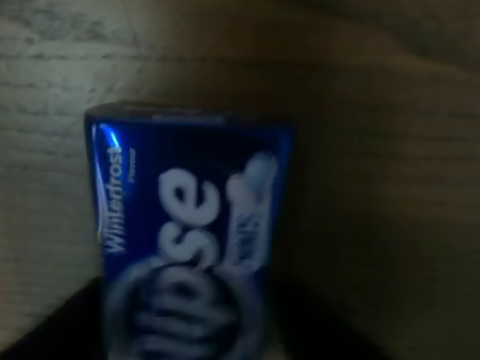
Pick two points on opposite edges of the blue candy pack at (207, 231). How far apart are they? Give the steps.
Actual size: about 3.2 cm
Endpoints: (98, 231), (272, 231)
Apparent size = 272 - 98 = 174 px
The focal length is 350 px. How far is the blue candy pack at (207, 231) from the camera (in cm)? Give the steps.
Depth = focal length * actual size / apparent size = 350 * 3.2 / 174 = 6.4 cm
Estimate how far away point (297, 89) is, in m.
0.079
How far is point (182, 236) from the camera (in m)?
0.064
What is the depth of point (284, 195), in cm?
8.7
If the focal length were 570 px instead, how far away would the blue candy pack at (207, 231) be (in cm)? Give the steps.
Depth = focal length * actual size / apparent size = 570 * 3.2 / 174 = 10.5 cm
